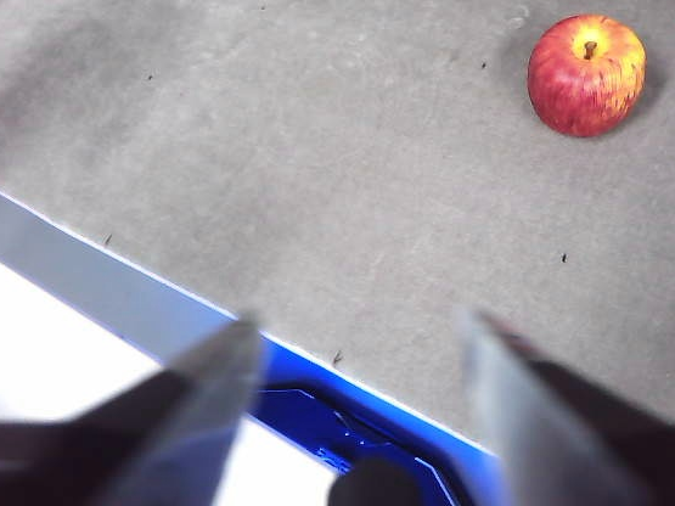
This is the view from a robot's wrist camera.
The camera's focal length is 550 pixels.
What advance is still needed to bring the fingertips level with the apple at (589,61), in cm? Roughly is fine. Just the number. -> 23
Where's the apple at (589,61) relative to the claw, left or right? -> right
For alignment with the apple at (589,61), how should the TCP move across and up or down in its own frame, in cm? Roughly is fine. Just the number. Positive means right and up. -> 14, 4
